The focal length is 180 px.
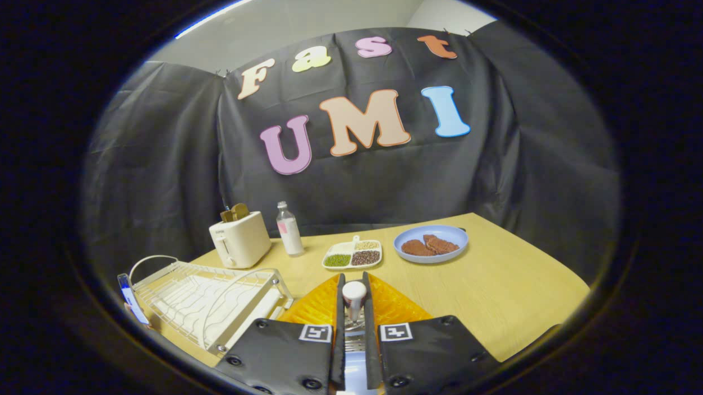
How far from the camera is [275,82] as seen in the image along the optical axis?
2.616 ft

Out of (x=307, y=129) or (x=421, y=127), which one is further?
(x=307, y=129)

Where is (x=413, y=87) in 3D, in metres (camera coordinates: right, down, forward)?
(0.286, -0.596, 0.679)

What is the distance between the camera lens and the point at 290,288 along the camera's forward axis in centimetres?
36.0

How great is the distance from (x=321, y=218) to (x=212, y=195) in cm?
65.6

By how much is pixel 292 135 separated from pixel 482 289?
3.155 ft

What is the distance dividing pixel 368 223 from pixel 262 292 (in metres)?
0.65

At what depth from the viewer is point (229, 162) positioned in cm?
87.9

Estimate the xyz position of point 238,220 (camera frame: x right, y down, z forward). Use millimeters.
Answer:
(-352, 79, 493)

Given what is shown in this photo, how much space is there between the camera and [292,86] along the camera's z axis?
0.79 metres

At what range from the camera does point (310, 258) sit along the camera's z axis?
20.40 inches

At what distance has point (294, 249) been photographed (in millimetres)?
531

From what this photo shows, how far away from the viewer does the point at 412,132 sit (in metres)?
0.72

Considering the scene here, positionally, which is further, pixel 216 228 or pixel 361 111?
pixel 361 111

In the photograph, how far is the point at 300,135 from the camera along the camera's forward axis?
2.691 feet

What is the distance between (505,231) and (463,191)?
0.30 metres

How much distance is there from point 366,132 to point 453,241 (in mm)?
610

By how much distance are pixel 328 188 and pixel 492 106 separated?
934 mm

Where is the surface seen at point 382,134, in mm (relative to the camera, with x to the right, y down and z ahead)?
(132, -315, 751)

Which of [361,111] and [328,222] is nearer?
[361,111]

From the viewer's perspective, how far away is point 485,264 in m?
0.29
